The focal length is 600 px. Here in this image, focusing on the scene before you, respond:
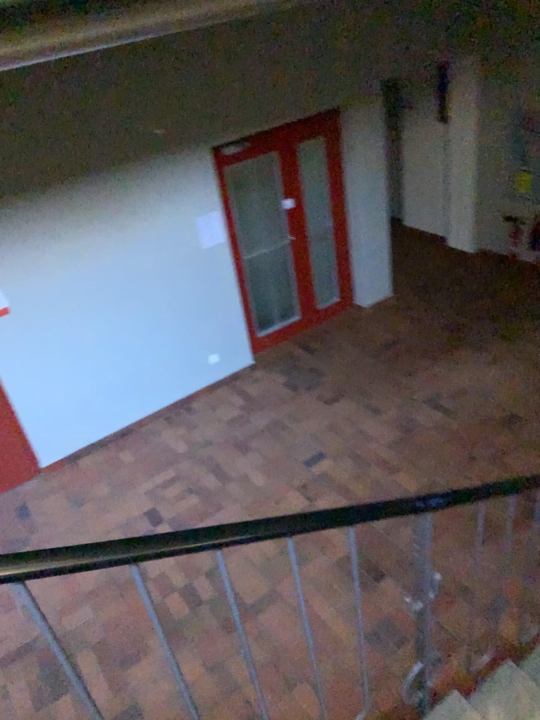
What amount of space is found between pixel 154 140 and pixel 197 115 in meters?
0.41

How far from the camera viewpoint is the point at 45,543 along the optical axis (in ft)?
14.5

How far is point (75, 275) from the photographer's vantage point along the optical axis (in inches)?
183

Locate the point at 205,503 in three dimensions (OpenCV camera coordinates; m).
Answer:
(-0.48, 1.15, 4.56)

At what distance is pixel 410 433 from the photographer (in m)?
4.93

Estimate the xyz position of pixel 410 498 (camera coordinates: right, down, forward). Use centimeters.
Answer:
(102, 105, 431)

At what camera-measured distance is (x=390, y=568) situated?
151 inches

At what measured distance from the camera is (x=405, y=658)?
325cm

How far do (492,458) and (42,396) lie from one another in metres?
3.59

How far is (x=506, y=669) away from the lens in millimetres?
2217

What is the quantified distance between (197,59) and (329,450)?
3.20 m

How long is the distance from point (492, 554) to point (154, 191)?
3.58 metres

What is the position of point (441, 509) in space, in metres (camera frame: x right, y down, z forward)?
(1.21, 1.10, 4.19)

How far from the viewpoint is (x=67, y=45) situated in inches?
94.4

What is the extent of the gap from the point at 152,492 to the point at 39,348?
4.72 feet

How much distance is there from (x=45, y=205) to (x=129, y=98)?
3.24 feet

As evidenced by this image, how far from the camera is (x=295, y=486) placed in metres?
4.60

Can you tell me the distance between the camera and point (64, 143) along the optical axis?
422cm
